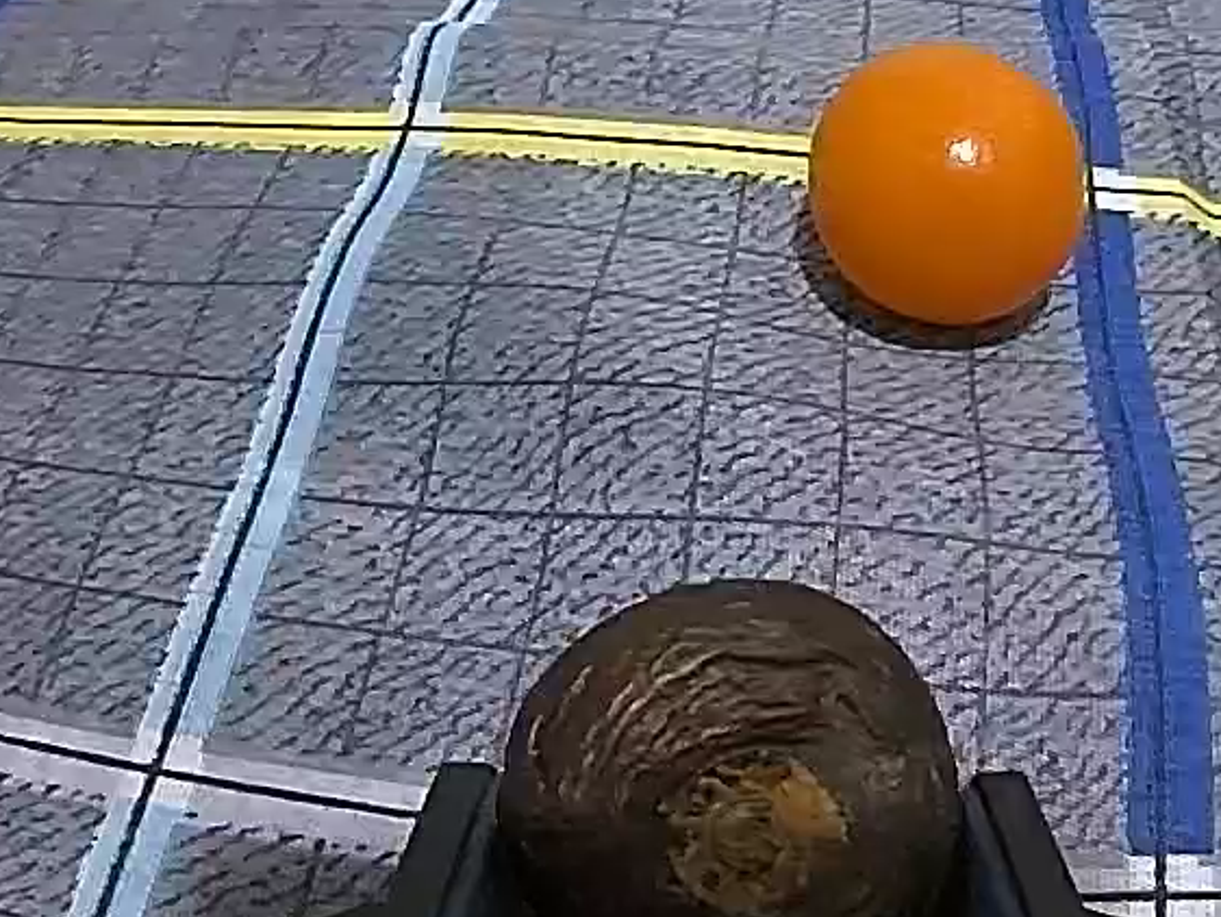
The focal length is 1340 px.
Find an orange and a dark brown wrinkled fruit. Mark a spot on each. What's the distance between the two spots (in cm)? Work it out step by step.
Orange: pixel (948, 166), depth ≈ 15.2 cm
Dark brown wrinkled fruit: pixel (731, 774), depth ≈ 10.4 cm
Offset across the image ≈ 6.5 cm
Depth offset = 15.2 - 10.4 = 4.8 cm
Straight-line distance = √(offset across the image² + depth offset²) = √(6.5² + 4.8²) = 8.1 cm
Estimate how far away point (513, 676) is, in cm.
13.8
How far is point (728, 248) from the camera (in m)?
0.180
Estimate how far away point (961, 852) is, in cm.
11.0
